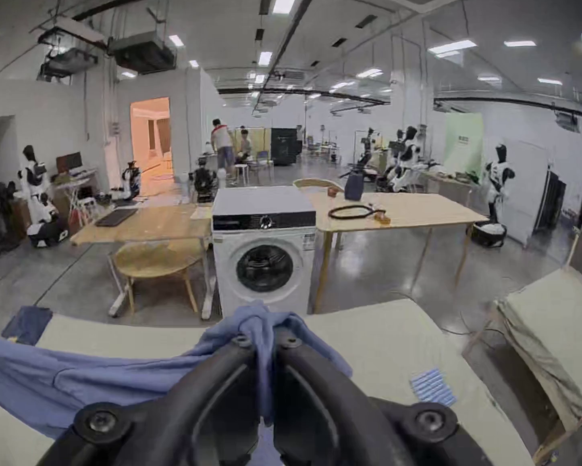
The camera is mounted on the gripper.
So how far away from us is point 266,100 in this picture, in meters?

The depth is 6.19 meters.

What depth would a depth sensor at the camera report for point 83,91, in meters?

Close to 3.28 meters.

Determine the distance from point 286,111 to point 266,100. Answer in meters.

Somewhere around 0.70 meters.

i need the depth for point 113,164
Answer in meters.

About 4.46 meters from the camera.

